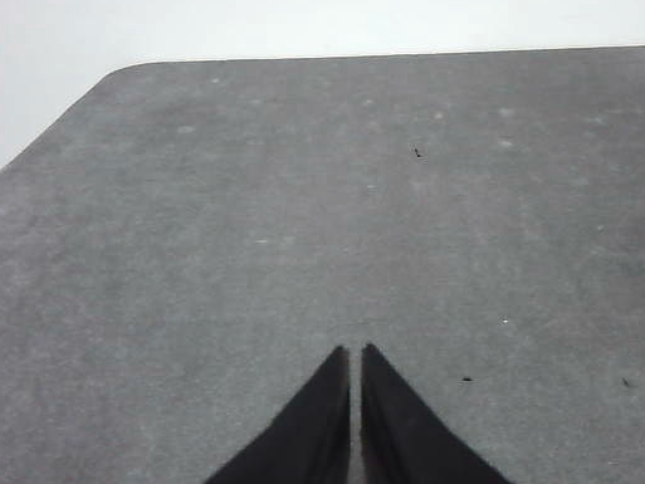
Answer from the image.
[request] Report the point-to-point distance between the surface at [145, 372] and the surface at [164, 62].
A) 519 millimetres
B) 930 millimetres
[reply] A
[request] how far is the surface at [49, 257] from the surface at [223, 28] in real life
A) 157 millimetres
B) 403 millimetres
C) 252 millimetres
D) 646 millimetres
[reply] B
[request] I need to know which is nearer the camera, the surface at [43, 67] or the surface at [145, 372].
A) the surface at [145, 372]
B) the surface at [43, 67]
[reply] A
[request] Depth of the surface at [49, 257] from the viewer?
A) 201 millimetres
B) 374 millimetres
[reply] B
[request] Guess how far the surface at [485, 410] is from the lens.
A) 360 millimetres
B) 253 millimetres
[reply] B
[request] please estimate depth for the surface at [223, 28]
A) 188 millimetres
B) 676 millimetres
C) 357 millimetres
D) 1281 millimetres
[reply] B
